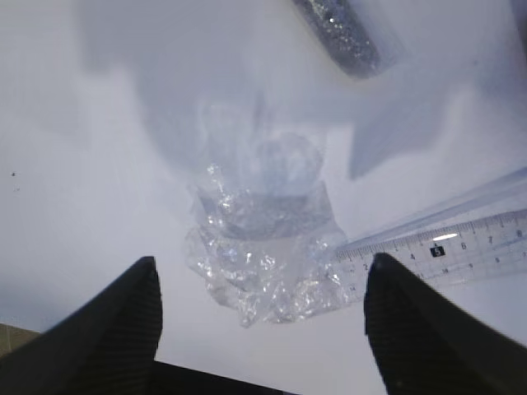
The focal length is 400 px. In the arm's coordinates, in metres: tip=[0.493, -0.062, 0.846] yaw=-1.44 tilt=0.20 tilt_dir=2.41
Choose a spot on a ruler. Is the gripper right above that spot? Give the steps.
Ruler: at (486, 247)
Going straight down, the gripper lands at: (278, 173)
Offset right in the picture ~ 0.086 m
Offset up in the picture ~ -0.021 m
Picture right, in the arm's axes = (cos(yaw), sin(yaw)) = (cos(-1.44), sin(-1.44)) = (0.130, -0.991)
Picture up, in the arm's axes = (-sin(yaw), cos(yaw)) = (0.991, 0.130)
Move = offset right * picture right + offset up * picture up = 0.086 * (0.130, -0.991) + (-0.021) * (0.991, 0.130) = (-0.010, -0.088) m
Goal = tip + move = (0.493, -0.062) + (-0.010, -0.088) = (0.483, -0.150) m
Distance to move = sqrt((-0.010)**2 + (-0.088)**2) = 0.089 m
Lined up (within 0.02 m)? 0.089 >= 0.02, so no
